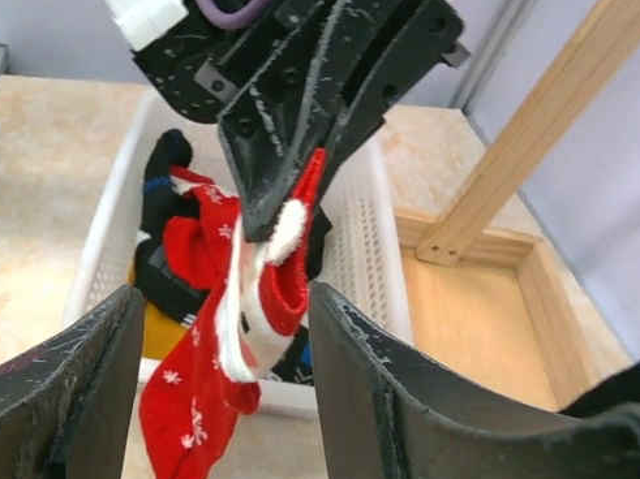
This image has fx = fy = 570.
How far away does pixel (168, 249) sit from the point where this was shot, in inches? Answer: 18.9 in.
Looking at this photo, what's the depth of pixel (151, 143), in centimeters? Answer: 55.9 cm.
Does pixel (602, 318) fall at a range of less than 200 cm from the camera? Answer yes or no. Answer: Yes.
